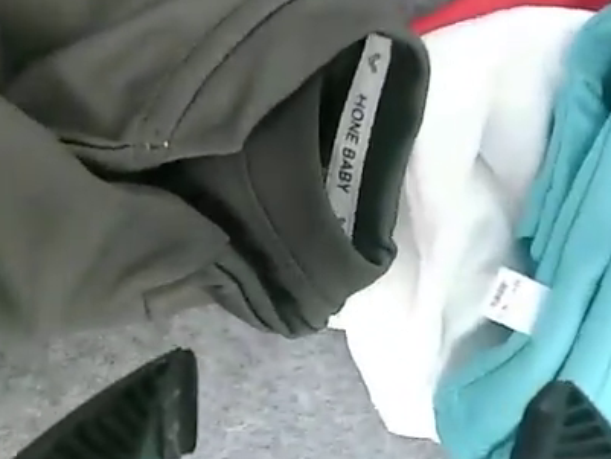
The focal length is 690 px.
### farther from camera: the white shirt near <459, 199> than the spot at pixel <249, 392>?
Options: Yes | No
No

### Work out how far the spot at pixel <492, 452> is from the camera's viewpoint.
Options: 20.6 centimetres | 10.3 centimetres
20.6 centimetres

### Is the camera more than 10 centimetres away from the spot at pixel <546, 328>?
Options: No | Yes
Yes

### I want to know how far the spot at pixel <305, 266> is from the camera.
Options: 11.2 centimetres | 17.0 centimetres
17.0 centimetres

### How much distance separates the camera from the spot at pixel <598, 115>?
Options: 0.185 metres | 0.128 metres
0.185 metres

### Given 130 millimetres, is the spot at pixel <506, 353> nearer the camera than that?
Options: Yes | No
No

